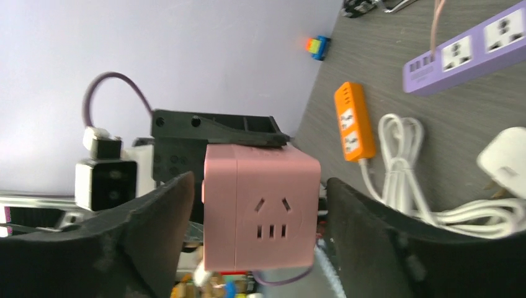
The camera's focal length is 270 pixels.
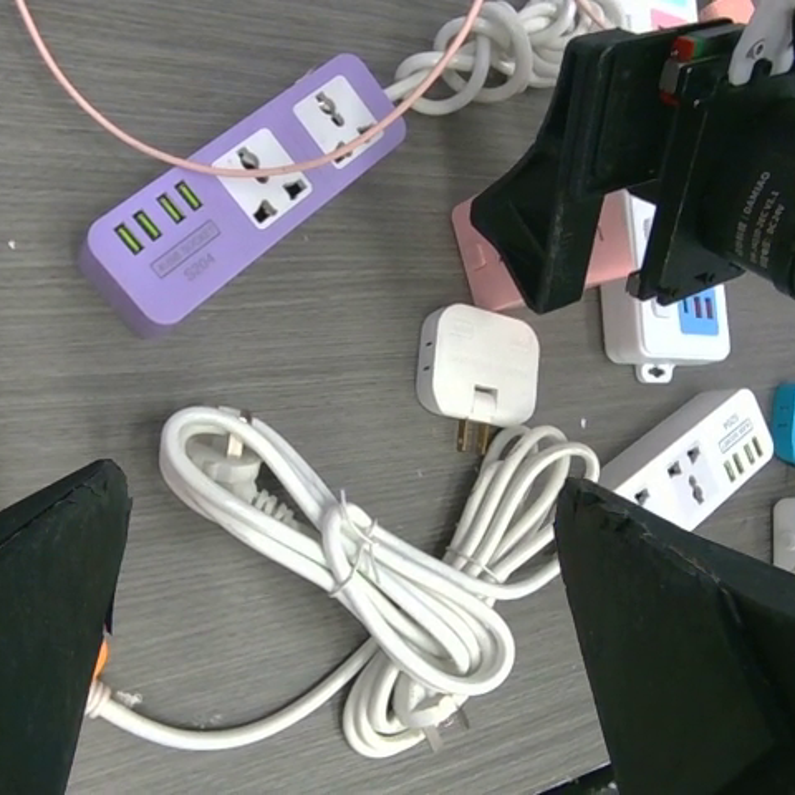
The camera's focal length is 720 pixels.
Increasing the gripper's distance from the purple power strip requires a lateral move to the right.
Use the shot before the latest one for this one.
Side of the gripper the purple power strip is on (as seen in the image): right
